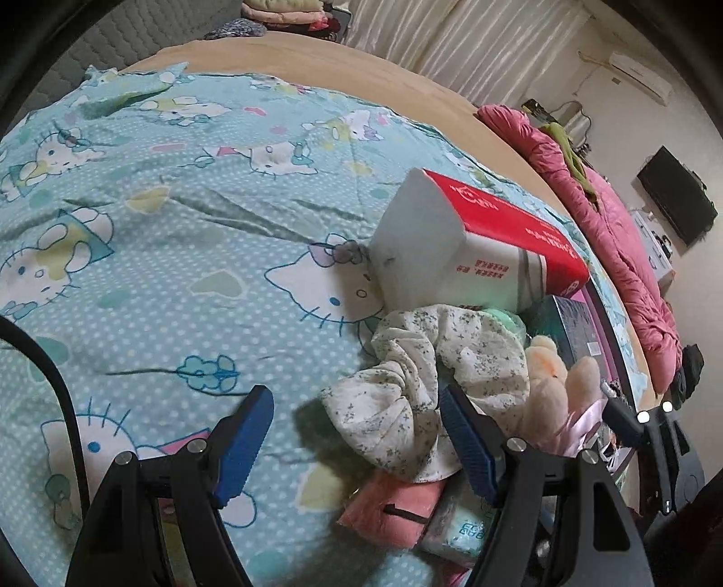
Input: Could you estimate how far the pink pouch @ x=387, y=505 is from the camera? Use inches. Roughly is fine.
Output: About 4 inches.
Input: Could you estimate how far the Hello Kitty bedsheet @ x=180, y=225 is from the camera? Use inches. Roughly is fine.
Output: About 6 inches.
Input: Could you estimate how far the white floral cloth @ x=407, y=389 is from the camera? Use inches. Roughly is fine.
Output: About 5 inches.
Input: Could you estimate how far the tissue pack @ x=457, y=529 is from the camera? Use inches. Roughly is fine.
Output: About 4 inches.
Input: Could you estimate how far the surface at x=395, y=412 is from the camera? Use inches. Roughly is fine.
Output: About 4 inches.
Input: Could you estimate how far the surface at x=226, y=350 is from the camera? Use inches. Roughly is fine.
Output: About 5 inches.
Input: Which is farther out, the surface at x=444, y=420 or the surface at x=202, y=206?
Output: The surface at x=202, y=206.
